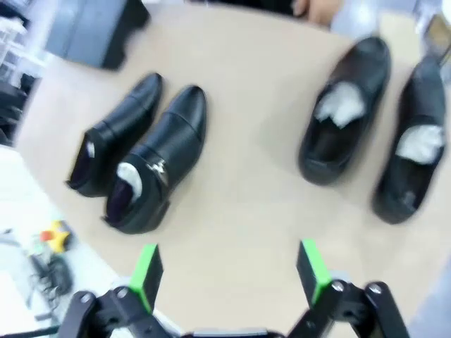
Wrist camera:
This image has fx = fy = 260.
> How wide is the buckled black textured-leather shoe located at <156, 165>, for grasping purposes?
3.6 in
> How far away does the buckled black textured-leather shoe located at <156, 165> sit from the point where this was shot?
14.6 in
